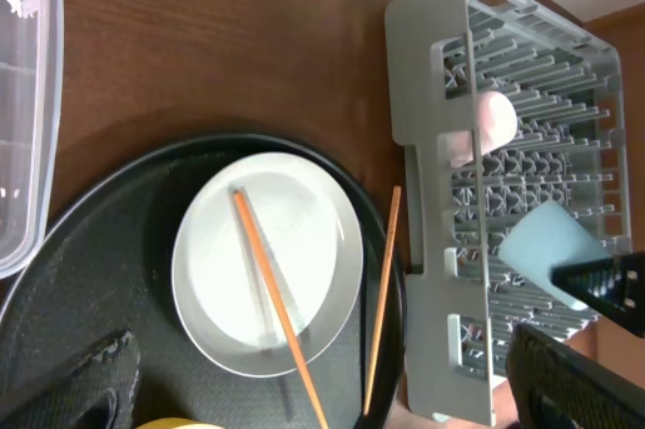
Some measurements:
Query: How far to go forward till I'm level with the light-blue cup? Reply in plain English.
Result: That'd be 23.9cm.
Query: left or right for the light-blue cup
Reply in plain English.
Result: The light-blue cup? right.
